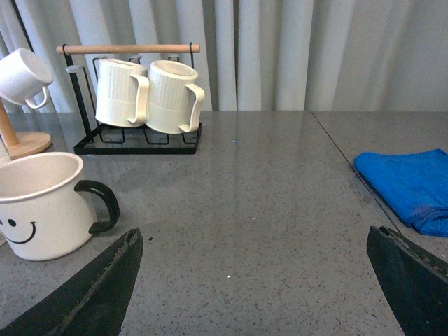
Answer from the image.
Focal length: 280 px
How much more must the gripper move forward for its fingers to be level with the blue cloth located at (x=409, y=185)?
(A) 0.501 meters
(B) 0.239 meters
Answer:
(B) 0.239 meters
Please report the distance between the fingertips and the cup located at (x=42, y=203).
(A) 0.060 meters
(B) 0.030 meters
(C) 0.235 meters
(D) 0.119 meters
Answer:
(C) 0.235 meters
Estimate the left/right move needed to align the gripper with the blue cloth located at (x=409, y=185).
(A) right 0.242 meters
(B) left 0.242 meters
Answer:
(A) right 0.242 meters
